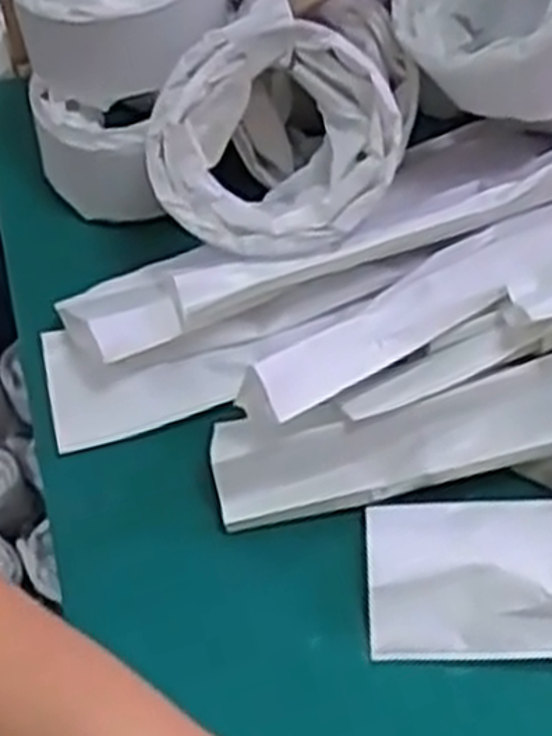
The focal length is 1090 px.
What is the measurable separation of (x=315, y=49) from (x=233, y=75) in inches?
1.34

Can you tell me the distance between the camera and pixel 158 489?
42.6cm

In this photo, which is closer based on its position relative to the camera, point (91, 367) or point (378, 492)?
point (378, 492)

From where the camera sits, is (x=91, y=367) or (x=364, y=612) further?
(x=91, y=367)

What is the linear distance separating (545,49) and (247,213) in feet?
0.442

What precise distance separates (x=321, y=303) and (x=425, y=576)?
0.119 m

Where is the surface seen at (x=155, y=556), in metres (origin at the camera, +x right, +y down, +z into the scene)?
(-0.045, 0.070, 0.414)

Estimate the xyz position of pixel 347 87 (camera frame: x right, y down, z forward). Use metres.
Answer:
(0.029, -0.113, 0.429)

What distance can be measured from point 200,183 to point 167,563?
14.6cm

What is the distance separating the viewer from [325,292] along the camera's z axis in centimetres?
45.1

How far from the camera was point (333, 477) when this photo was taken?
415mm

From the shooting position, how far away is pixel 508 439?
0.407 m

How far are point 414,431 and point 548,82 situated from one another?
154 millimetres

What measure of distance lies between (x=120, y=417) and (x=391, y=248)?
13.0 cm

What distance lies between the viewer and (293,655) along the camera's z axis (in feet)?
1.292

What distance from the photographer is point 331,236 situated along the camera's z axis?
0.435m

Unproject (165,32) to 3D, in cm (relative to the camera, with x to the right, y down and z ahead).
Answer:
(-4.8, -14.5, 46.1)

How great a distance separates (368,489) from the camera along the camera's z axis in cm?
41.5

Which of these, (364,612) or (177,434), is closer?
(364,612)

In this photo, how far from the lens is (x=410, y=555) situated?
401mm

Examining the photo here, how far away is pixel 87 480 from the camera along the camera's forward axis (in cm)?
43.1
